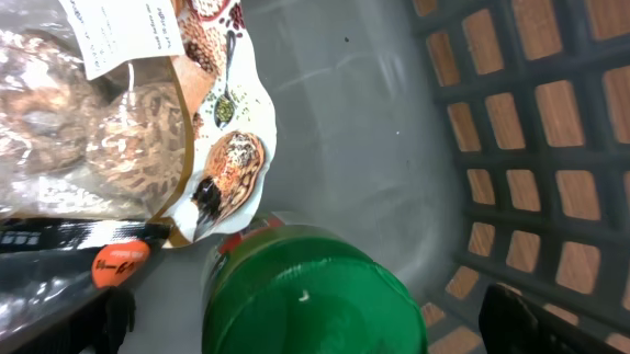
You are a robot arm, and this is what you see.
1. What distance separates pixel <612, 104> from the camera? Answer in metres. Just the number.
0.123
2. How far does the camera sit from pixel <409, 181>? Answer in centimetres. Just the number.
20.4
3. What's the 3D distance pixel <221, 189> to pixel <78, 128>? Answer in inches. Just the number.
2.2
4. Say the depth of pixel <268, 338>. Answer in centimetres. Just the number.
8.9
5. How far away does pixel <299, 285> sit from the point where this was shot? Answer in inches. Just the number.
3.6
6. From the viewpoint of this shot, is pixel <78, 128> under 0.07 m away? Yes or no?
No.
